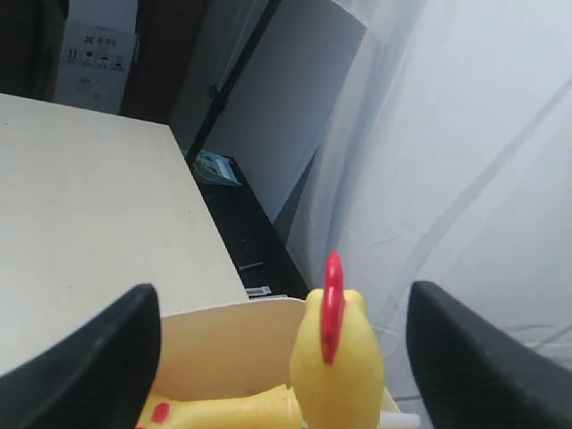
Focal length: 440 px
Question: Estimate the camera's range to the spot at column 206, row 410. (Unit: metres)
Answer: 0.319 m

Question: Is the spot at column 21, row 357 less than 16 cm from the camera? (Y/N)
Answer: N

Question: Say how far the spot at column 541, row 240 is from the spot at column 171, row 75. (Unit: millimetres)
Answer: 1580 mm

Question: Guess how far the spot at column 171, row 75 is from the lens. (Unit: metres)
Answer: 1.749 m

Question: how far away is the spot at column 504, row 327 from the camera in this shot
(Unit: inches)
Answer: 18.0 in

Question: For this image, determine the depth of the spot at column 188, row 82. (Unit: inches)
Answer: 69.5 in

